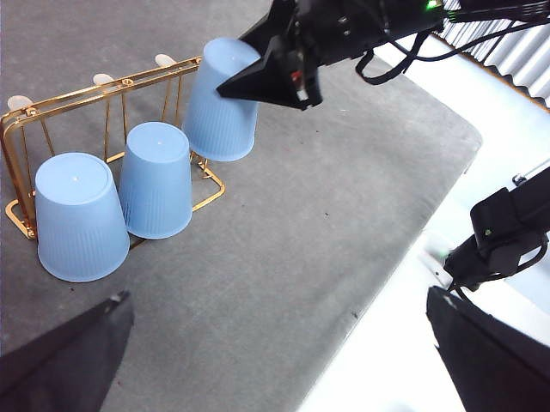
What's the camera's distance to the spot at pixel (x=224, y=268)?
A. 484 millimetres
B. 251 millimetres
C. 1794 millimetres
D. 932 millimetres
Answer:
A. 484 millimetres
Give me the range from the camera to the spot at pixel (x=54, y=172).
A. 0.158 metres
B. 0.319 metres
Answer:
B. 0.319 metres
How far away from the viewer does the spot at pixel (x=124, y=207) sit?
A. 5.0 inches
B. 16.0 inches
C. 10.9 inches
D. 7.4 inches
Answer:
B. 16.0 inches
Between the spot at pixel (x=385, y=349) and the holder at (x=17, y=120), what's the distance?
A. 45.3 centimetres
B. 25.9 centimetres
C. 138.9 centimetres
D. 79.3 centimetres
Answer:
A. 45.3 centimetres
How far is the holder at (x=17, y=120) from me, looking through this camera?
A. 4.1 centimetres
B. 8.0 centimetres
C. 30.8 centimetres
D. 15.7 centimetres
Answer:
C. 30.8 centimetres
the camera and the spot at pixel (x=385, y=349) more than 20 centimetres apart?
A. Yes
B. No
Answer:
A. Yes
